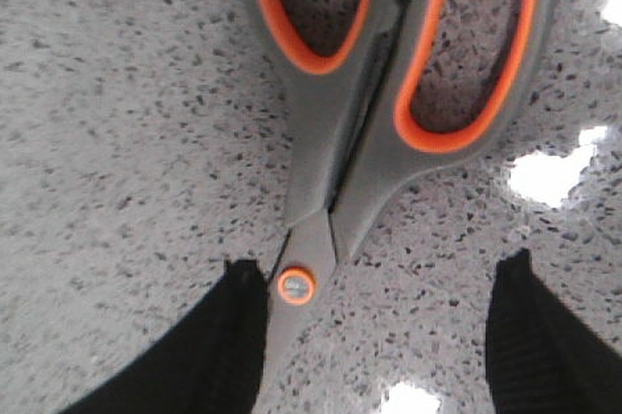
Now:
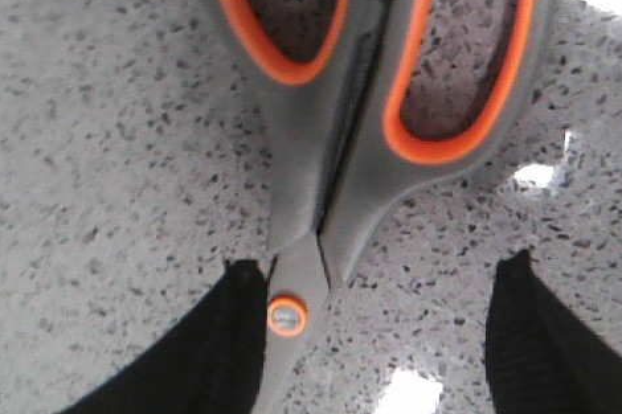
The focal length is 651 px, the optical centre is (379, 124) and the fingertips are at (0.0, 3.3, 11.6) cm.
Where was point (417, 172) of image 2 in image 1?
[422, 160]
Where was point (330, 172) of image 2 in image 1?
[344, 156]
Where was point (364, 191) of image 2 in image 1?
[374, 175]
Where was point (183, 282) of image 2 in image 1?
[204, 250]
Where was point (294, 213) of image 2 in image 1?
[309, 191]
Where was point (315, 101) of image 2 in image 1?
[335, 90]
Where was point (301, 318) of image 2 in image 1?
[309, 288]
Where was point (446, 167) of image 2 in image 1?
[449, 156]
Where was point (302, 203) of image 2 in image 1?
[317, 182]
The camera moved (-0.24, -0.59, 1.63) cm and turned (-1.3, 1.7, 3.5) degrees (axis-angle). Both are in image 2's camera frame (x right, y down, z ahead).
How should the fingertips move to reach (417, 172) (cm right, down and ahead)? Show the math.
Same point in image 1: (422, 160)
Lens distortion: small
Corrected for the turn = (422, 160) rotated by (1.3, -1.7, -3.5) degrees = (404, 143)
Parallax in y = 143 - 172 = -29 px
Pixels from centre = 143 - 124 = 19 px
Depth = (focal length * move down - pixels from centre * move ahead) / parallax = (651 * (-0.59) - 19 * 1.63) / (-29) = (-384.09 - 30.97) / (-29) = -415.06 / (-29) = 14.3 cm
Right of the camera = (x - centre x) * depth / focal length = (417 - 379) * 14.3 / 651 = 0.8 cm
Down from the camera = (y - centre y) * depth / focal length = (172 - 124) * 14.3 / 651 = 1.1 cm
Offset = (right, down, depth) - fingertips = (0.8, 1.1, 14.3) - (0.0, 3.3, 11.6) = (0.8, -2.2, 2.7) cm
Is that point where the fingertips would close? no
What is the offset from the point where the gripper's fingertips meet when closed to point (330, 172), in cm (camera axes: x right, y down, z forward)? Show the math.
Same point in image 1: (344, 156)
Lens distortion: small
Corrected for the turn = (344, 156) rotated by (1.3, -1.7, -3.5) degrees = (326, 144)
Parallax in y = 144 - 172 = -28 px
Pixels from centre = 144 - 124 = 20 px
Depth = (focal length * move down - pixels from centre * move ahead) / parallax = (651 * (-0.59) - 20 * 1.63) / (-28) = (-384.09 - 32.6) / (-28) = -416.69 / (-28) = 14.9 cm
Right of the camera = (x - centre x) * depth / focal length = (330 - 379) * 14.9 / 651 = -1.1 cm
Down from the camera = (y - centre y) * depth / focal length = (172 - 124) * 14.9 / 651 = 1.1 cm
Offset = (right, down, depth) - fingertips = (-1.1, 1.1, 14.9) - (0.0, 3.3, 11.6) = (-1.1, -2.2, 3.3) cm
Is that point where the fingertips would close? no
